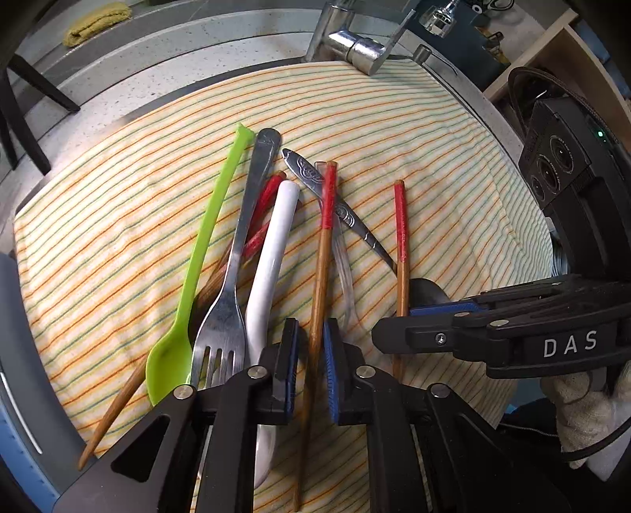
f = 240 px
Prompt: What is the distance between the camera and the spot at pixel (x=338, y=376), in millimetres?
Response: 79

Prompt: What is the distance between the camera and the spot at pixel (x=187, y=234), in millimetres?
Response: 122

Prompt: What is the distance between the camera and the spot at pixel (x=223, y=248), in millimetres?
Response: 126

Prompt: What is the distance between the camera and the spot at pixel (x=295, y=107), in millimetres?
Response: 164

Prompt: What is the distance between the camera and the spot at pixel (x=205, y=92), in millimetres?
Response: 146

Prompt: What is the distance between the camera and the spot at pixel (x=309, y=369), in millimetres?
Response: 117

